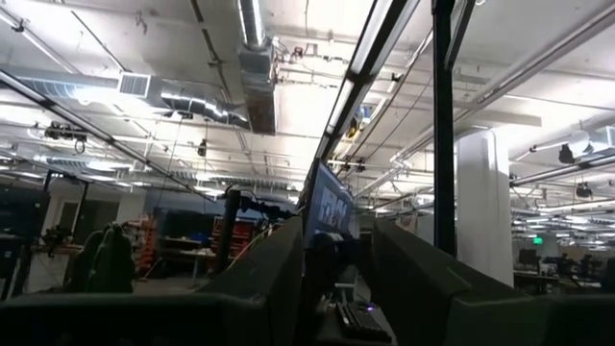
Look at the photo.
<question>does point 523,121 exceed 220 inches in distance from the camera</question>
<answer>nope</answer>
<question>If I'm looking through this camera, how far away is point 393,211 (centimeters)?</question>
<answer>Maybe 534.7 centimeters.</answer>
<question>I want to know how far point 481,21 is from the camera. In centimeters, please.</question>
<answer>The camera is 238.5 centimeters from point 481,21.</answer>
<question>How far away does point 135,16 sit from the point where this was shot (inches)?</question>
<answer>I'd estimate 107.0 inches.</answer>
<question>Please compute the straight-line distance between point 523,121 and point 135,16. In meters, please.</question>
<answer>Looks like 4.150 meters.</answer>
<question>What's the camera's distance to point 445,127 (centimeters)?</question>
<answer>72.9 centimeters or so.</answer>
